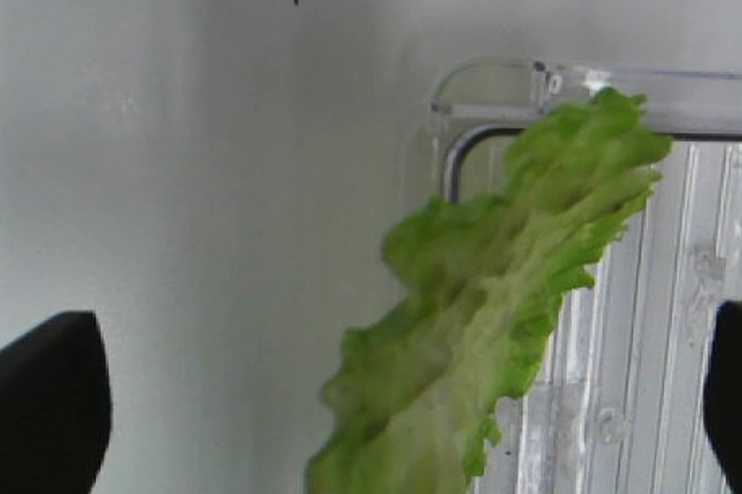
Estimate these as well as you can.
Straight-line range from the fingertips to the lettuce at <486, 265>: 0.02 m.
